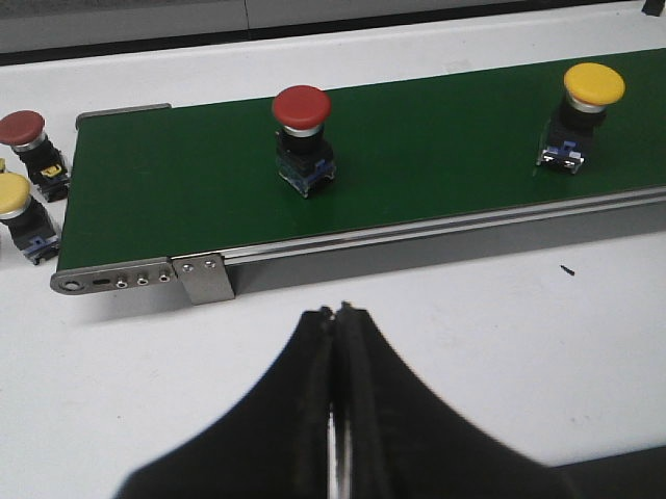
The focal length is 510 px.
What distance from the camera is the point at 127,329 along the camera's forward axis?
0.404 m

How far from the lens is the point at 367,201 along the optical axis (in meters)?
0.384

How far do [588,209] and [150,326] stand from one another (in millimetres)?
354

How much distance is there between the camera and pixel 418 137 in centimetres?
42.2

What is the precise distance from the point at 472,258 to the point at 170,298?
0.256 metres

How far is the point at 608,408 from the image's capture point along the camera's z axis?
372 millimetres

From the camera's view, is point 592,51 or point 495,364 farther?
point 592,51

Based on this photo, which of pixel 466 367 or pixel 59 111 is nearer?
pixel 466 367

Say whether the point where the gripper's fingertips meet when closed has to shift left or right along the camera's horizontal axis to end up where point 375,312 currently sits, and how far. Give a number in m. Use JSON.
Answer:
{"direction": "right", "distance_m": 0.034}

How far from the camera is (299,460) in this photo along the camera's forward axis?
57 mm

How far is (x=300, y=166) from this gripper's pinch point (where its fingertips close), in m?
0.258

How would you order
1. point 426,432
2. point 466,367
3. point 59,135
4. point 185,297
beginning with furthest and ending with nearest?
point 59,135, point 185,297, point 466,367, point 426,432

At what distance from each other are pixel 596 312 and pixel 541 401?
93 millimetres

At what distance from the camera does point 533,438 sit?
0.361 meters

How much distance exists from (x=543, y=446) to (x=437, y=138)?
0.790 feet

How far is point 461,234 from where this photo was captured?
0.456m

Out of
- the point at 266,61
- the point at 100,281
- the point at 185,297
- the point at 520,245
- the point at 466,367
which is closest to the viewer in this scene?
the point at 100,281

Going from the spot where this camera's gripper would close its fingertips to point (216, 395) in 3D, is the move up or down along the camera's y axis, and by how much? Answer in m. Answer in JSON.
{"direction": "down", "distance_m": 0.089}

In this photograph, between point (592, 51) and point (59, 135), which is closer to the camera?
point (59, 135)

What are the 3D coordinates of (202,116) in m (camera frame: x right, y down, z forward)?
(-0.111, -0.094, 0.435)

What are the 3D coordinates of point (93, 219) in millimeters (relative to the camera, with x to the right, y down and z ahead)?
(-175, -6, 375)

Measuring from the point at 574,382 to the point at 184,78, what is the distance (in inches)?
18.93

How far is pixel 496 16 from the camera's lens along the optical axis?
0.638 m

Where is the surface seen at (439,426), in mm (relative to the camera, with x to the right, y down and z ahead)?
(14, 26, 66)

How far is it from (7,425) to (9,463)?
0.086 ft

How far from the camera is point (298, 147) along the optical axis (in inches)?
13.93

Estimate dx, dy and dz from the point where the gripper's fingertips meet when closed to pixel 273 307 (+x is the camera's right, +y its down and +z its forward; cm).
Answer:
(-4.9, 3.1, 30.0)
